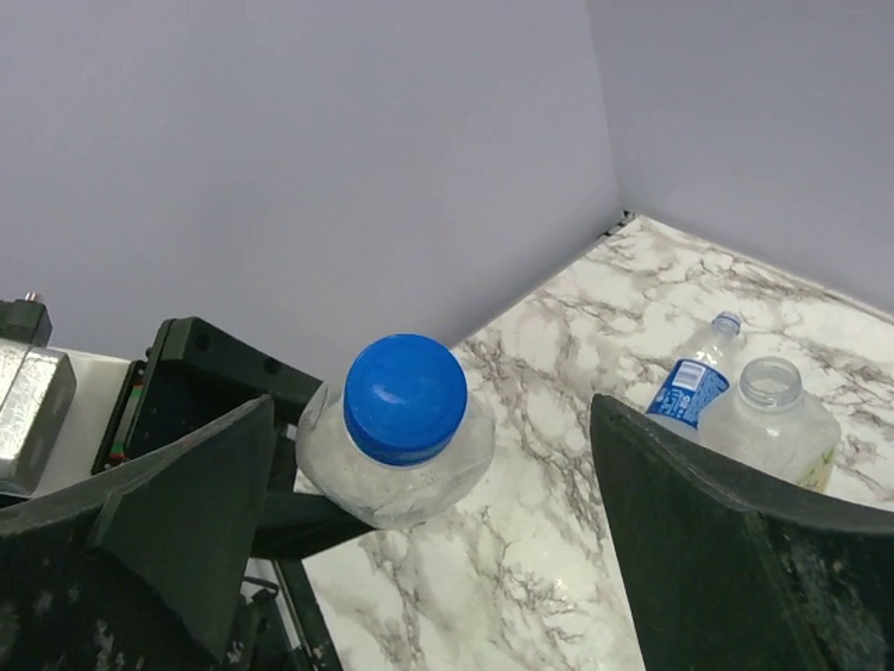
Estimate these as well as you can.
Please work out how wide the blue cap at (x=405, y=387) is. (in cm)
2.9 cm
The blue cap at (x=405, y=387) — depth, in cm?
12.7 cm
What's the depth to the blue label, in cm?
58.5 cm
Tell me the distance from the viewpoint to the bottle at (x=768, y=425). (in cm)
37.9 cm
